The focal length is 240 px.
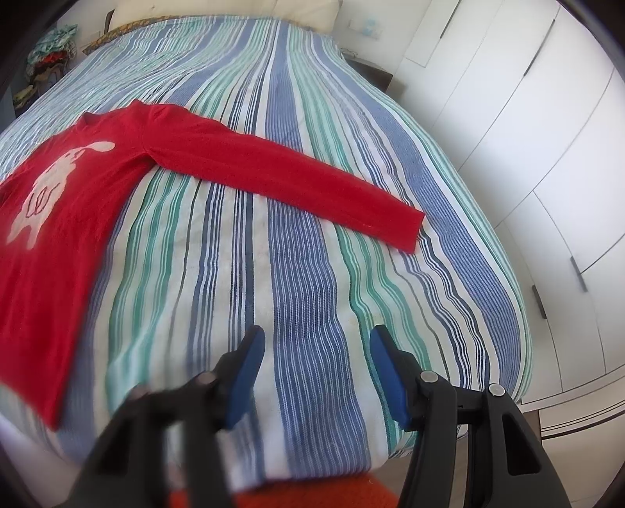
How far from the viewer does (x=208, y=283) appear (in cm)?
16.7

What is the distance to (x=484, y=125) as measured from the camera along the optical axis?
758mm

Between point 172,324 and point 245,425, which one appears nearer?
point 245,425

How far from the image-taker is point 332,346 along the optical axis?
155 millimetres

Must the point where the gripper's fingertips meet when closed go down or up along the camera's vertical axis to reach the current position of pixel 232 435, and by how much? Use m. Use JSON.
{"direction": "down", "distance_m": 0.061}

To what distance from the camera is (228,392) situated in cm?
6.9

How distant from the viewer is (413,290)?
204mm

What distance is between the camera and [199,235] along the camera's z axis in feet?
0.616

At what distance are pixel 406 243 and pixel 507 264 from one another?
146mm

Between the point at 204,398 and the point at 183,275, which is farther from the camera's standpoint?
the point at 183,275

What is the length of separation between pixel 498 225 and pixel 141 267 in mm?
1132

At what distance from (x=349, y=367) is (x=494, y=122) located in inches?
47.23

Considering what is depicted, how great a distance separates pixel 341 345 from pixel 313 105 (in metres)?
0.407

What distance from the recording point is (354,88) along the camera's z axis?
483 millimetres

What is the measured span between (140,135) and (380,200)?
32.6 centimetres

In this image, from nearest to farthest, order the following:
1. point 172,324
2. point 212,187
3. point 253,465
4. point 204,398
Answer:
point 204,398
point 253,465
point 172,324
point 212,187

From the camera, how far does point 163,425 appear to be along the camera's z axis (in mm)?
56

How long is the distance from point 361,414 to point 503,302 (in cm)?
19.2

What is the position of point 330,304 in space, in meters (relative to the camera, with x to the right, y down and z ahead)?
(0.012, 0.027, 0.182)

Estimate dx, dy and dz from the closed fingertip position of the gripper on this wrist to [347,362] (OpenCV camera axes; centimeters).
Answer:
(2.1, 2.6, 2.0)

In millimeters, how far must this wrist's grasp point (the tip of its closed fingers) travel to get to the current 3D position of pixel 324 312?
48

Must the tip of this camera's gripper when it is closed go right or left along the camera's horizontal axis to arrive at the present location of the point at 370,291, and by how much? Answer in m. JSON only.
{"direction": "right", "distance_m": 0.046}

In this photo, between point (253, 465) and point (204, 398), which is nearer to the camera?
point (204, 398)

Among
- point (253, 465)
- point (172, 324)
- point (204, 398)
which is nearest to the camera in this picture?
point (204, 398)

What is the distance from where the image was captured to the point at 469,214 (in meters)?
0.272

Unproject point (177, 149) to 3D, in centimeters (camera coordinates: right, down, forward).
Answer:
(-15.8, -13.8, 21.9)

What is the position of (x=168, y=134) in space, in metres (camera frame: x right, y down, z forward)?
(-0.189, -0.173, 0.231)
